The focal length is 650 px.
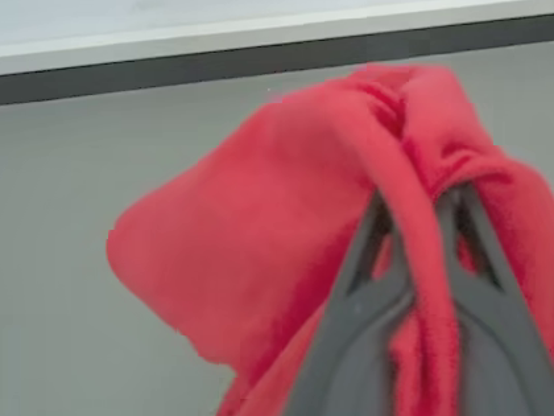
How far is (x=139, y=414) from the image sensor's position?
516 millimetres

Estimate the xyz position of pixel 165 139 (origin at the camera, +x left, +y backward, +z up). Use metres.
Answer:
(0.107, -0.668, 0.069)

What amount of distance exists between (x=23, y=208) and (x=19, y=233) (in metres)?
0.027

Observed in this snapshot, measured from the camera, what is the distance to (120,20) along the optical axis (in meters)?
0.642

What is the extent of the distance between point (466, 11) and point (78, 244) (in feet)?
1.412

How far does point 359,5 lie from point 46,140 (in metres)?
0.334

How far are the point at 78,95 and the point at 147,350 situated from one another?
0.298 meters

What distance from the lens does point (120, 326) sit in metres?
0.560

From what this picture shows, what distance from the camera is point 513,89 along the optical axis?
25.68 inches

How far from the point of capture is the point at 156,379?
0.530 meters

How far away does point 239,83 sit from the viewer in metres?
0.700

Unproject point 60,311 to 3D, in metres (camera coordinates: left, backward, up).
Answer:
(0.171, -0.575, -0.081)

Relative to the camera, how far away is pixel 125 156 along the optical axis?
66.2 cm

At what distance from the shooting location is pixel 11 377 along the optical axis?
54.8cm

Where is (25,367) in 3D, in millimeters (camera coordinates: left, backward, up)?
(187, -551, -119)

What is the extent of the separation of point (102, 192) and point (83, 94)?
129mm

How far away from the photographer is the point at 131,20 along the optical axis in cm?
64.3

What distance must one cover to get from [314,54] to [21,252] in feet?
1.081
